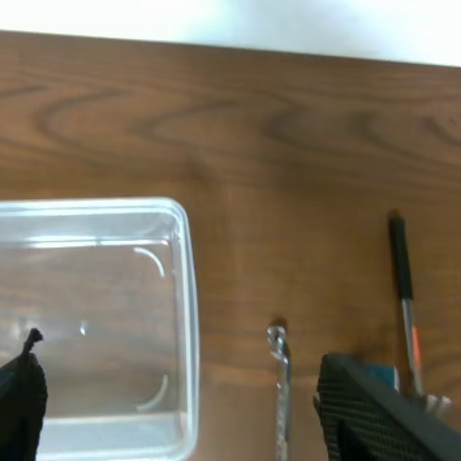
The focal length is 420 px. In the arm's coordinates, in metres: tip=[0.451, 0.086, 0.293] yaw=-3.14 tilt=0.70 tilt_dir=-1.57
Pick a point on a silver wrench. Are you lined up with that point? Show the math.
Silver wrench: at (276, 331)
Where the gripper would land if lowered straight down: (178, 360)
Gap right in the picture ~ 0.091 m
Gap up in the picture ~ 0.027 m
Picture right, in the arm's axes = (cos(yaw), sin(yaw)) = (cos(-3.14), sin(-3.14)) = (-1.000, -0.002)
Picture up, in the arm's axes = (-sin(yaw), cos(yaw)) = (0.002, -1.000)
Move = gap right * picture right + gap up * picture up = 0.091 * (-1.000, -0.002) + 0.027 * (0.002, -1.000) = (-0.091, -0.027) m
New position = tip + move = (0.451, 0.086) + (-0.091, -0.027) = (0.360, 0.059) m
Length of the move = sqrt((-0.091)**2 + (-0.027)**2) = 0.095 m
Lined up (within 0.02 m)? 0.095 >= 0.02, so no
